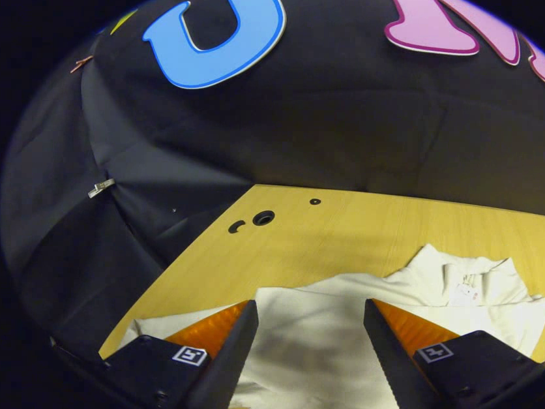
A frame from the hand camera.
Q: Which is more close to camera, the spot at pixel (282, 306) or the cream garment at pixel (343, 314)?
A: the cream garment at pixel (343, 314)
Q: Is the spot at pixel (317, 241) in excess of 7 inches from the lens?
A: yes
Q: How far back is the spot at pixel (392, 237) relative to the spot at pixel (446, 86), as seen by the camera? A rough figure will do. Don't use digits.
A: six inches
